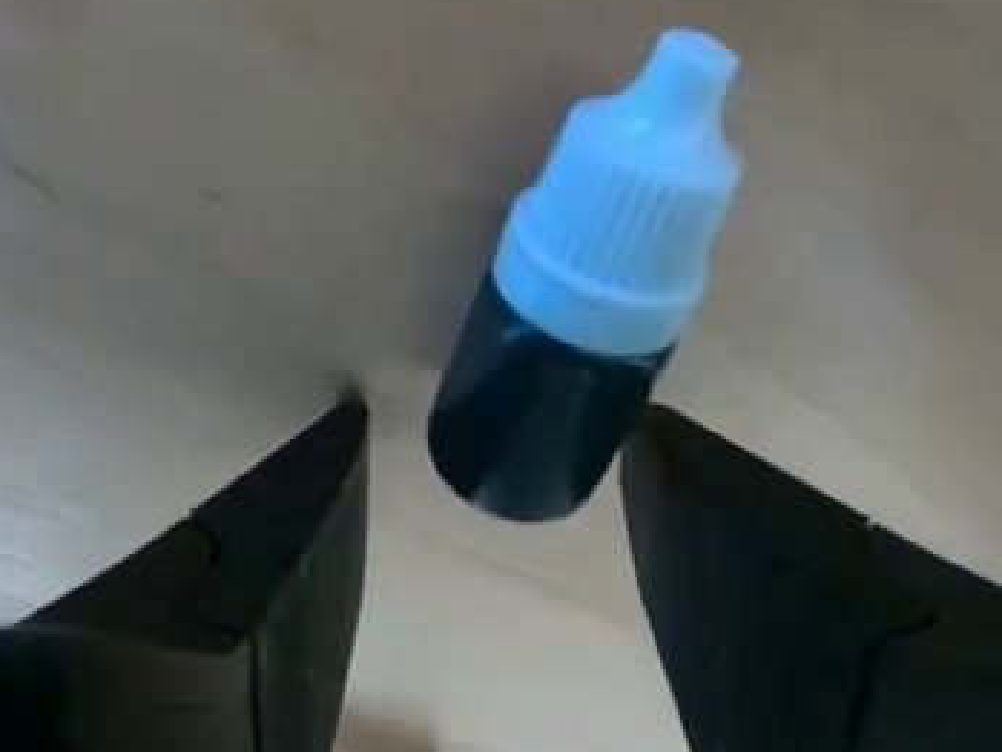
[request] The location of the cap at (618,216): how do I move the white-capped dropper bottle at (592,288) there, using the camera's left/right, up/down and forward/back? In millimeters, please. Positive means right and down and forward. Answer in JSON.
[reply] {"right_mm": 1, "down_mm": -6, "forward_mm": -3}
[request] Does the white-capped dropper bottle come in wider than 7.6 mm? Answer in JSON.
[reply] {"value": true}
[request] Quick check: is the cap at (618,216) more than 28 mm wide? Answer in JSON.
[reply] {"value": false}
